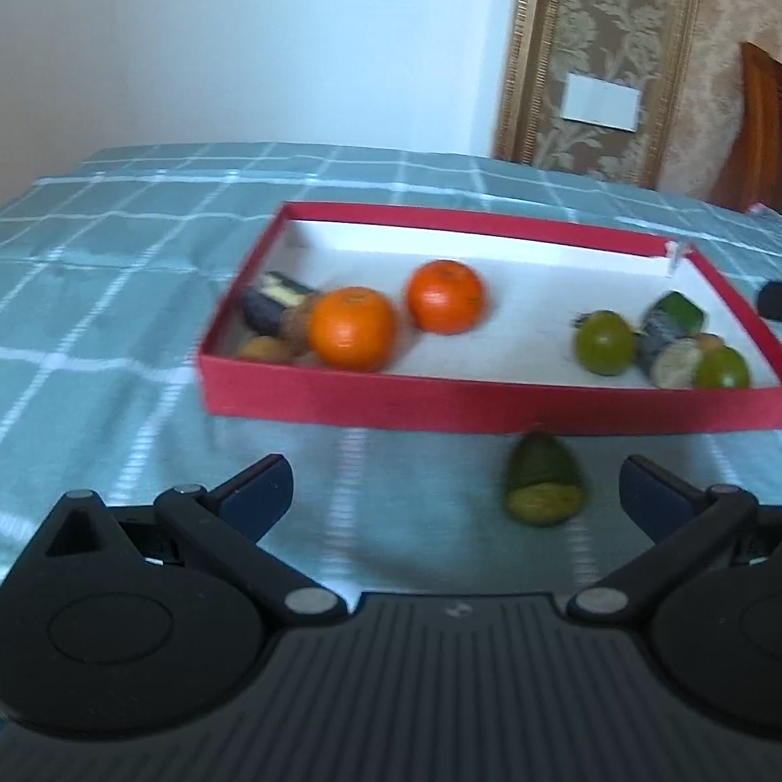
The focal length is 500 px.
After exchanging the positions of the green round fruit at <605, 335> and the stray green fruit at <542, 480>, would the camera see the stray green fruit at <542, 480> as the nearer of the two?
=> no
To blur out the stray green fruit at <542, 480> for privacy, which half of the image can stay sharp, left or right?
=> left
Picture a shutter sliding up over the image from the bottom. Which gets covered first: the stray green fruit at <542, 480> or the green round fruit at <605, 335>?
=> the stray green fruit
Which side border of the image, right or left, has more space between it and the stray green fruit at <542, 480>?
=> left
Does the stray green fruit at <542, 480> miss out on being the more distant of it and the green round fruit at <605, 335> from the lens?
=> yes
